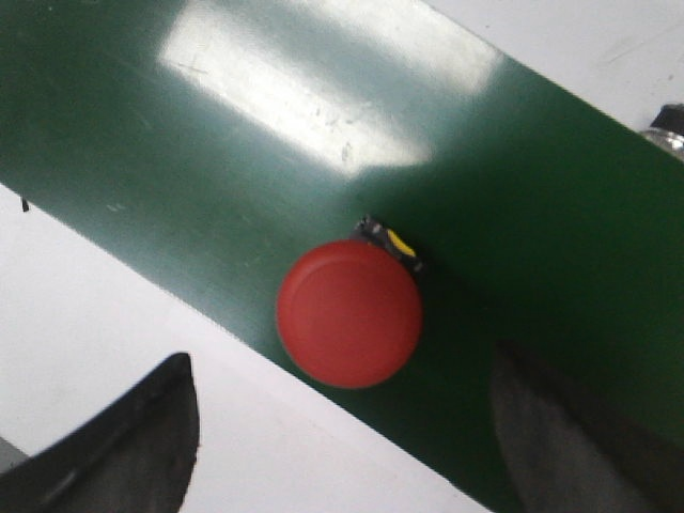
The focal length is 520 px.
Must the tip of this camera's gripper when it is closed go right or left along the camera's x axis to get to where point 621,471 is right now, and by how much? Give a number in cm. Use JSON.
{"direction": "right", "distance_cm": 3.3}

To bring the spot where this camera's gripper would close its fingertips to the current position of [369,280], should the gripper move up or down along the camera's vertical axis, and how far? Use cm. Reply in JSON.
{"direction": "up", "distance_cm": 2.2}

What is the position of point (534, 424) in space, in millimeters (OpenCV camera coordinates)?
(35, 32, 95)

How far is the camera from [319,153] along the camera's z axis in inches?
8.02

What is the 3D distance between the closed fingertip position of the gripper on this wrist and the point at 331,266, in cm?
3.6

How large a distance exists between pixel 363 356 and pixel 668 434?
13.8cm

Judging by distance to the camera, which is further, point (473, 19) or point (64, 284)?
point (64, 284)

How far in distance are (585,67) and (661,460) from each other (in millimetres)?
225

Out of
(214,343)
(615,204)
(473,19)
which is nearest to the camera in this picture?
(615,204)

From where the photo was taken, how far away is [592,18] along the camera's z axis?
0.25 metres

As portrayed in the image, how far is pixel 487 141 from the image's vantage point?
0.641ft

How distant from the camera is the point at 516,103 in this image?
0.631 feet

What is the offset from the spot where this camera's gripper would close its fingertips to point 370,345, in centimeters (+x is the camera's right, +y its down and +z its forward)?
(0.5, -0.5, 2.3)

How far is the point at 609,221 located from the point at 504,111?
5.5 centimetres

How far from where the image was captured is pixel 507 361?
0.346 ft

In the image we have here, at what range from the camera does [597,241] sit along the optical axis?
0.20 metres

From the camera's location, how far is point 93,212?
0.712 ft

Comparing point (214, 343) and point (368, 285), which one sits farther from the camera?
point (214, 343)

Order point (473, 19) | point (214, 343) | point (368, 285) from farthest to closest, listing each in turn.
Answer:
point (214, 343), point (473, 19), point (368, 285)

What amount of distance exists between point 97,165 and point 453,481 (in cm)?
19.1

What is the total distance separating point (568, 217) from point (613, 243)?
19 millimetres

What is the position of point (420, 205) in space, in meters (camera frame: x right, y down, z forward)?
(0.031, -0.015, 0.201)

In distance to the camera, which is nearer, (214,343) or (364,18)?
(364,18)

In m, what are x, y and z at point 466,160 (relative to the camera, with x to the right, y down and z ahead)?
(0.048, -0.031, 0.197)

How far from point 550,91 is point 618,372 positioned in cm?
10.7

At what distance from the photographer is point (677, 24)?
0.25m

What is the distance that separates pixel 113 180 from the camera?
0.21m
